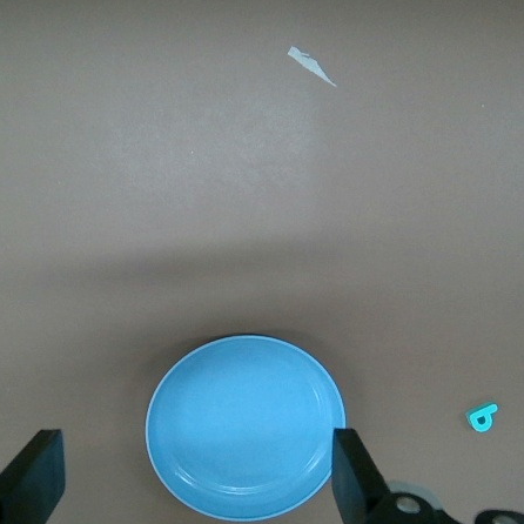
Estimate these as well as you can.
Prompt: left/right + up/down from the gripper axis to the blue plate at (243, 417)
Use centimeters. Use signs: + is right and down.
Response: 3, 12

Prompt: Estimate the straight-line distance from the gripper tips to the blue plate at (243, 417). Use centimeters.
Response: 32

